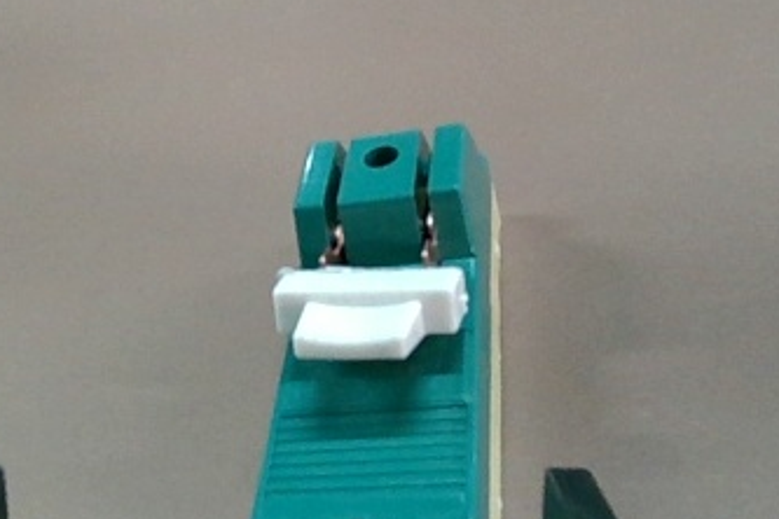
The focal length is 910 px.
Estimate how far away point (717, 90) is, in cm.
28.9
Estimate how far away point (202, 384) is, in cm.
24.3
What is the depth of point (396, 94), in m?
0.336
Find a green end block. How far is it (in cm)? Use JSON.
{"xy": [382, 190], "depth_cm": 21.1}
